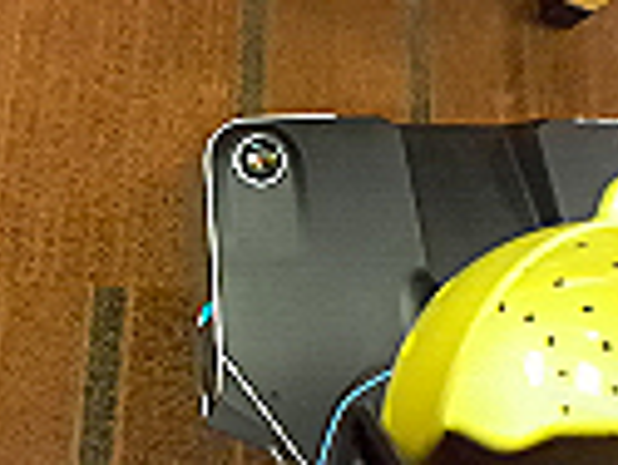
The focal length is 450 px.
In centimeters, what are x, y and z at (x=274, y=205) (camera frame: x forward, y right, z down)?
(47.2, -3.7, -2.9)

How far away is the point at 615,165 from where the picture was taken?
23.40 inches

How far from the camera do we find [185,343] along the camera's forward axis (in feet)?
2.294

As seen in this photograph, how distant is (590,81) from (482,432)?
1.093 meters

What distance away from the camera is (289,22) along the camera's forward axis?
32.51 inches

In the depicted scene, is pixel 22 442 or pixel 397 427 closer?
pixel 397 427

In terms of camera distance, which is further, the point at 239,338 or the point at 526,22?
the point at 526,22

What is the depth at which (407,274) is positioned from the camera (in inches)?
19.05

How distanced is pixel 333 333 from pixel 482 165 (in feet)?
1.012

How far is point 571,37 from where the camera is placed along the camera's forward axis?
100.1 cm

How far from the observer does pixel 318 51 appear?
2.735 feet

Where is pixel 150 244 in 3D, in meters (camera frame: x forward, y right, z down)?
(0.707, -0.250, 0.020)

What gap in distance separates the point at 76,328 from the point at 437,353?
65.4 centimetres

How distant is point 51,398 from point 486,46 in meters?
1.015

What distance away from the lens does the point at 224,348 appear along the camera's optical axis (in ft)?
1.383

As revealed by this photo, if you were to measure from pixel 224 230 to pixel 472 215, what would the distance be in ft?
1.005

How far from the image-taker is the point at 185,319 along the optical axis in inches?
27.73

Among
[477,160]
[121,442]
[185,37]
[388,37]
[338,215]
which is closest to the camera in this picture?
[338,215]

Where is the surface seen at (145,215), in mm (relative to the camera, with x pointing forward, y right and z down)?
(712, -260, -28)

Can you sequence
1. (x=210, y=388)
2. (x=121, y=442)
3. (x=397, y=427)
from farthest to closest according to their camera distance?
(x=121, y=442), (x=210, y=388), (x=397, y=427)

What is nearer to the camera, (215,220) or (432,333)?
(432,333)

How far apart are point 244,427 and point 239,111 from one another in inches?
21.19

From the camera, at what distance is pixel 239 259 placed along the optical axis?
45.0cm
